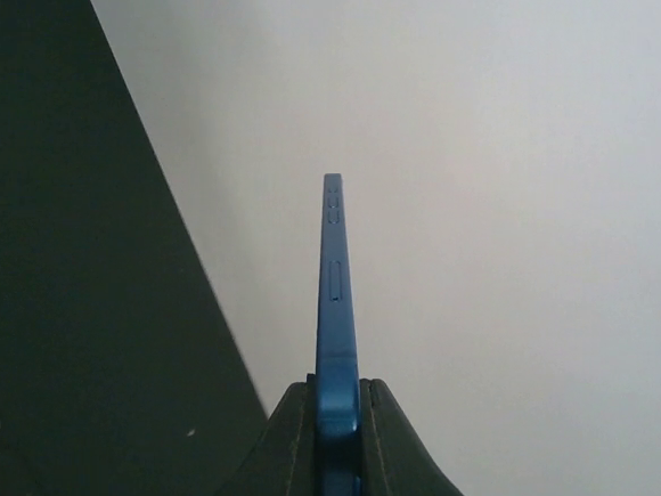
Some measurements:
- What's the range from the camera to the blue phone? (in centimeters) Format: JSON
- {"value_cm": 11.2}
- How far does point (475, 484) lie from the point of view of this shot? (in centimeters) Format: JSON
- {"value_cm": 57.1}
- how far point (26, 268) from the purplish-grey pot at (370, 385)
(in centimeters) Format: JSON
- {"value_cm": null}
